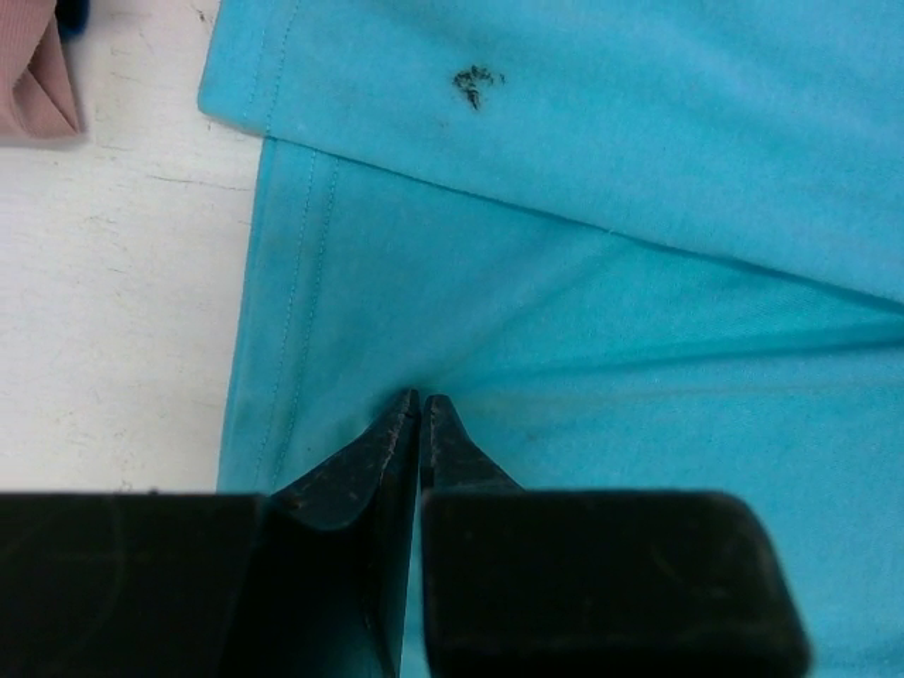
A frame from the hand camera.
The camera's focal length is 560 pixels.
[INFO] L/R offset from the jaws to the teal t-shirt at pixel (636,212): right 5.3 cm
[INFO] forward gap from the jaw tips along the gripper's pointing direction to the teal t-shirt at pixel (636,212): 3.0 cm
